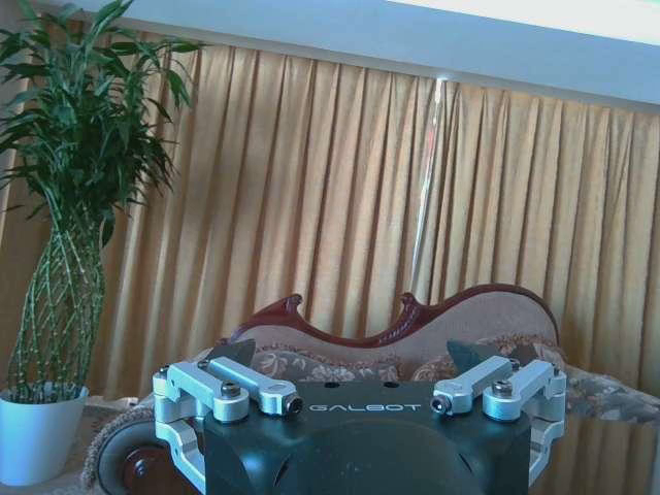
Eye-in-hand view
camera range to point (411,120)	2.61 metres
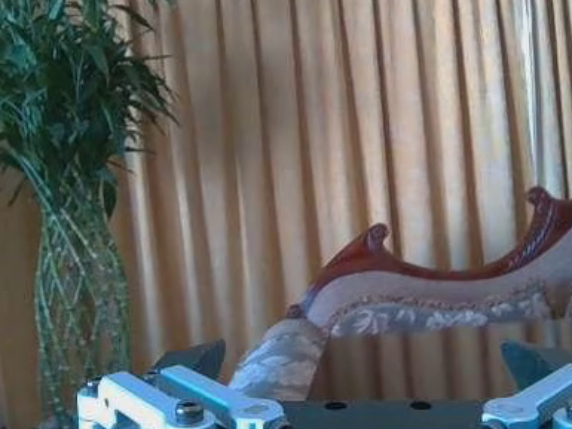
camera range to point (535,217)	1.97 metres
